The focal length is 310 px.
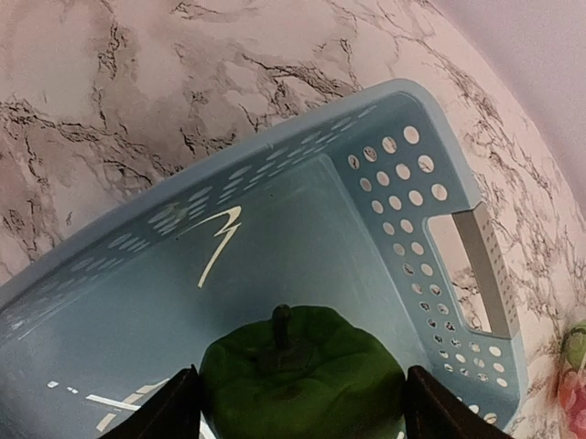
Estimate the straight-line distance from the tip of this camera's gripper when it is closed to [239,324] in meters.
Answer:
0.077

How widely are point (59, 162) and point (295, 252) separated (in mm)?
146

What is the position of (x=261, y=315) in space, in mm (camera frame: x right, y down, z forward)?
(-21, 51, 168)

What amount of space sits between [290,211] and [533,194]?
306mm

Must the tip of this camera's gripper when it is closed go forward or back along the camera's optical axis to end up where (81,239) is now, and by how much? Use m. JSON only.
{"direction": "back", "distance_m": 0.024}

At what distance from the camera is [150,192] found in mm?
77

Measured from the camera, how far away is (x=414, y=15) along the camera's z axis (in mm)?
239

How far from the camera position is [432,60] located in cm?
24.0

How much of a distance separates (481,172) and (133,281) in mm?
288

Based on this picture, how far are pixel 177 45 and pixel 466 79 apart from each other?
0.267 metres

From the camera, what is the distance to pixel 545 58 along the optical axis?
246 millimetres

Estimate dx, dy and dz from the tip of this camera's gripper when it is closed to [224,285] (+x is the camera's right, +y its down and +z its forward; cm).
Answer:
(-4.1, -2.1, 6.9)

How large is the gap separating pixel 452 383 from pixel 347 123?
194mm

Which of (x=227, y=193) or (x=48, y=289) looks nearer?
(x=48, y=289)

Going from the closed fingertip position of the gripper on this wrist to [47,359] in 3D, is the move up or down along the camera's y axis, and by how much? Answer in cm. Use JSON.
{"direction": "down", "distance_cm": 2.1}

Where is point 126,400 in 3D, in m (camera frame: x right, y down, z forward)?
(-0.096, 0.097, 0.135)

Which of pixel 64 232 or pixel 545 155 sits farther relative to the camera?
pixel 545 155

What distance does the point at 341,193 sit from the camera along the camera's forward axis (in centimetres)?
19.1

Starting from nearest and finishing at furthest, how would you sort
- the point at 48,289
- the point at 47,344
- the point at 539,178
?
the point at 48,289 < the point at 47,344 < the point at 539,178

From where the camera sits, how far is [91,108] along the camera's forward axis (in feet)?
0.460

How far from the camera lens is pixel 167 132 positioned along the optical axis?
0.514 feet

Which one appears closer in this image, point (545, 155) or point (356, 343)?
point (356, 343)

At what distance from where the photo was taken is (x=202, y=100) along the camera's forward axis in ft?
0.541

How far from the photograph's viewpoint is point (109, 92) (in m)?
0.144

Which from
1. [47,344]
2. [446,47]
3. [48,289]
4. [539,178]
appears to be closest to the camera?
[48,289]

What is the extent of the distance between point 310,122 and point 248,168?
0.087 feet

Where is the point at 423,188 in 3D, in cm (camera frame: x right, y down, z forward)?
(6.0, -1.8, 14.0)
